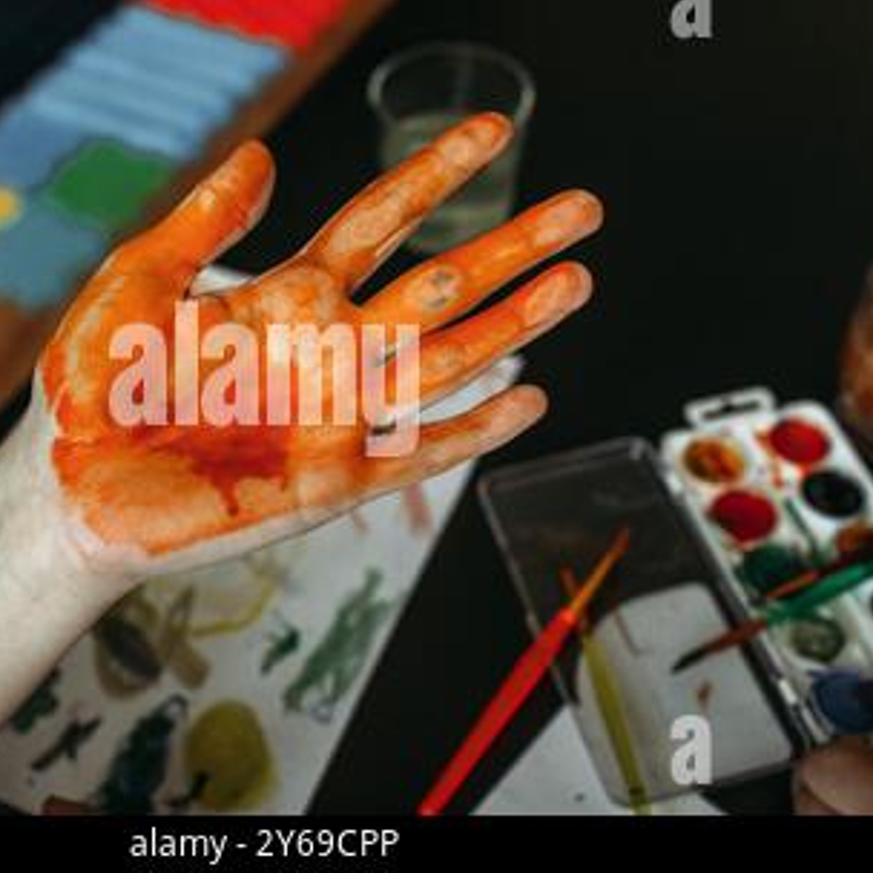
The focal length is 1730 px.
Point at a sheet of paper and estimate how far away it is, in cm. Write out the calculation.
Position in the image: (228, 670)
Endpoints: (21, 808), (515, 371)
Size in pixels = √((515 − 21)² + (808 − 371)²) = 660 px
Physical size ≈ 27.5 cm
Depth = focal length × physical size / size in pixels = 1730 × 27.5 / 660 = 72.1 cm
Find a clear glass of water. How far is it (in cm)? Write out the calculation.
Position in the image: (443, 104)
Endpoints: (437, 44), (472, 236)
Size in pixels = √((472 − 437)² + (236 − 44)²) = 195 px
Physical size ≈ 9.7 cm
Depth = focal length × physical size / size in pixels = 1730 × 9.7 / 195 = 86.1 cm
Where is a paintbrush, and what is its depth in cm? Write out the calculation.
Position in the image: (518, 684)
Endpoints: (426, 814), (627, 529)
Size in pixels = √((627 − 426)² + (814 − 529)²) = 349 px
Physical size ≈ 14.0 cm
Depth = focal length × physical size / size in pixels = 1730 × 14.0 / 349 = 69.4 cm
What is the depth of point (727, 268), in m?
0.835
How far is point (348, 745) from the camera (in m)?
0.695
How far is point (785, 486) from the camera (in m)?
0.737
